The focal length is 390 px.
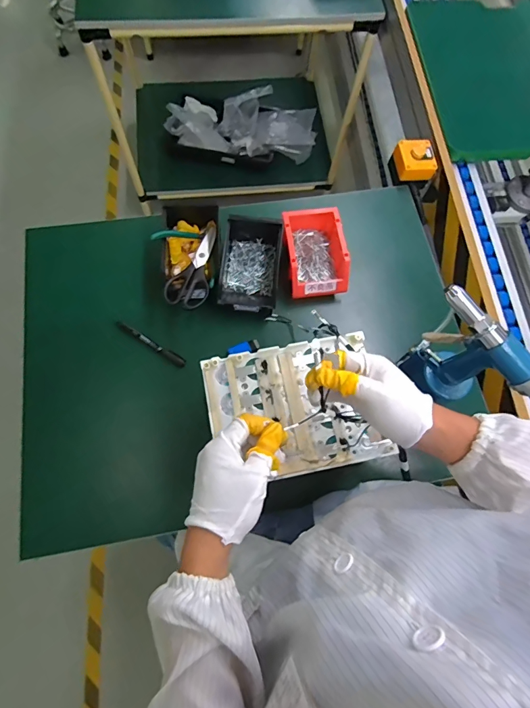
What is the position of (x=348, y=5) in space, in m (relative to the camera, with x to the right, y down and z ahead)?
(0.253, -1.055, 1.183)

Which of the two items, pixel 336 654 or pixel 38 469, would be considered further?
pixel 38 469

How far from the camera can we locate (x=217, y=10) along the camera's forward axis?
1.28m

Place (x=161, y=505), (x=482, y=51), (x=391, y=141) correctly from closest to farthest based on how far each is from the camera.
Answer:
1. (x=161, y=505)
2. (x=482, y=51)
3. (x=391, y=141)

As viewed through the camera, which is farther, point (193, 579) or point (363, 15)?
point (363, 15)

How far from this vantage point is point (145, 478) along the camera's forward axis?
28.77 inches

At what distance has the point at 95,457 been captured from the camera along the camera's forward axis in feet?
2.32

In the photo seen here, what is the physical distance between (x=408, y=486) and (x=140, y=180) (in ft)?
5.28

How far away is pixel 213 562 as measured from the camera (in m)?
0.35

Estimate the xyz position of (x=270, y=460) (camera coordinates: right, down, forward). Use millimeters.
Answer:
(5, 101, 373)

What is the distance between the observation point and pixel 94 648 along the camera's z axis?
1.26 m

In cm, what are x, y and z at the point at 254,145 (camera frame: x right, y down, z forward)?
(-4.8, -95.4, 179.4)

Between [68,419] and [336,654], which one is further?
[68,419]

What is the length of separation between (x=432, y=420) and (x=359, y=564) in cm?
15.0

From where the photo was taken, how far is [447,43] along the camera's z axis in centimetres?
114.9

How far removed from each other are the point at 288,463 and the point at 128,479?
36.0 cm

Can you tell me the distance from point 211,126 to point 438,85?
3.182 feet

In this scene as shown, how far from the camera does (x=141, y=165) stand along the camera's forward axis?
1.64 metres

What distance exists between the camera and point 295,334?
746mm

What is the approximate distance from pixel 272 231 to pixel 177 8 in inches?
42.94

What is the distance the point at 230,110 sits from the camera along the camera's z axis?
5.439 ft

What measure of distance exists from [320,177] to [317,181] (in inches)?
0.79

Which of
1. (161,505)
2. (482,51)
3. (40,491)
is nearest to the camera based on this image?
(40,491)
